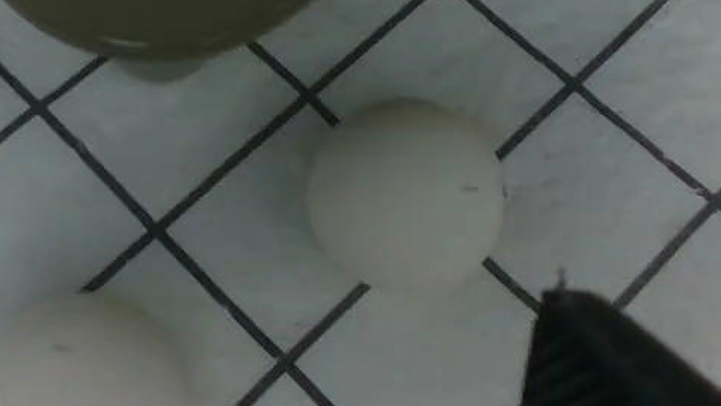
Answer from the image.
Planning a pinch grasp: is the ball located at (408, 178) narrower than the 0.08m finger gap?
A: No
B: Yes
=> B
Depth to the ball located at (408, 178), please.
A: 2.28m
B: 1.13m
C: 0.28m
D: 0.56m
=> C
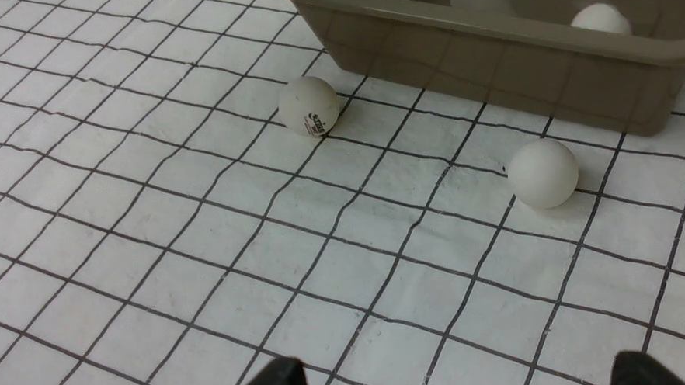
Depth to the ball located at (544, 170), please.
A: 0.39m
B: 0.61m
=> A
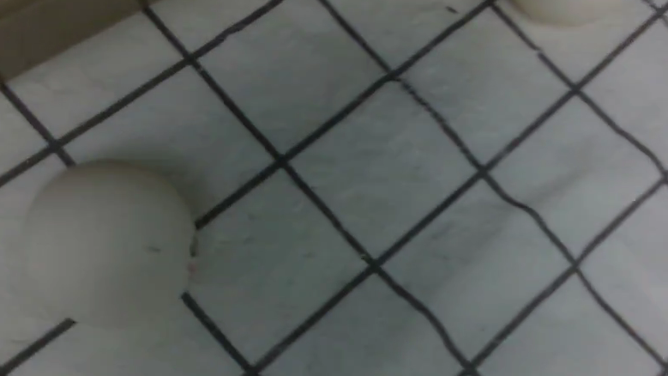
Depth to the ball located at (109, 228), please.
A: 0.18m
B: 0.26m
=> A
